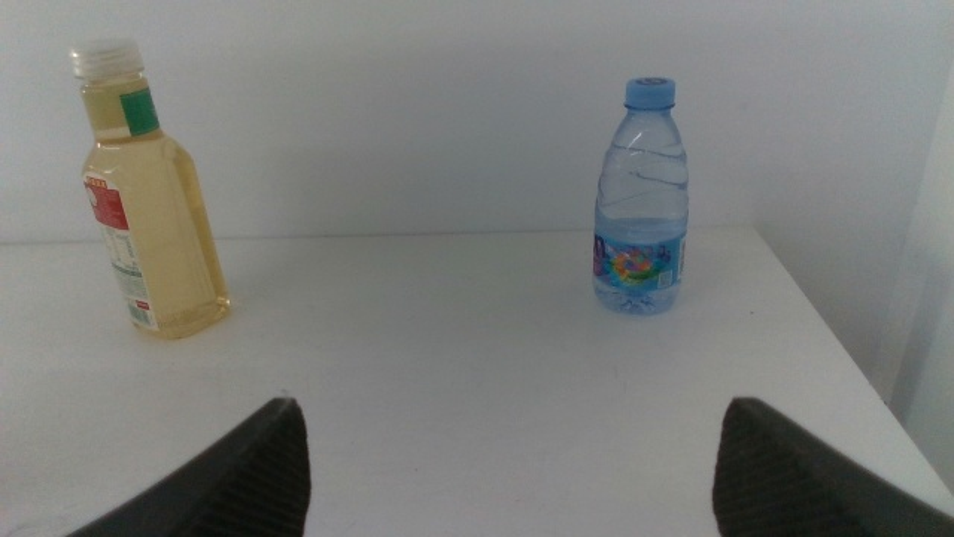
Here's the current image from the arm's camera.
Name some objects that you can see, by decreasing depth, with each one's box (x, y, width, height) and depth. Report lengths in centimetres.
- blue plastic water bottle: [593, 78, 96, 237], 45.6 cm
- yellow liquid bottle: [72, 39, 158, 300], 44.6 cm

